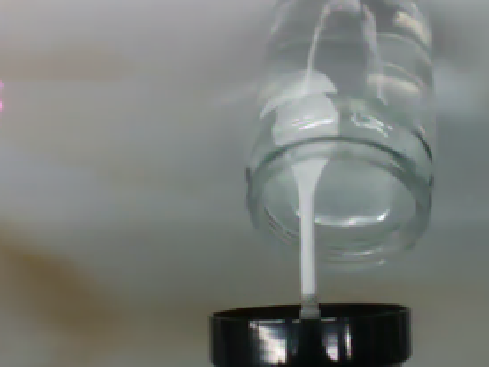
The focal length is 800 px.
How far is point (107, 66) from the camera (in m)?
0.346
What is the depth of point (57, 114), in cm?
36.7
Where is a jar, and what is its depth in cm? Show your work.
Position in the image: (346, 91)
Endpoints: (261, 111), (433, 117)
Span in pixels = √((433 − 261)² + (117 − 111)²) = 172 px
True span ≈ 5.6 cm
Depth = focal length × true span / span in pixels = 800 × 5.6 / 172 = 26.0 cm
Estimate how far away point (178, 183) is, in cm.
39.4
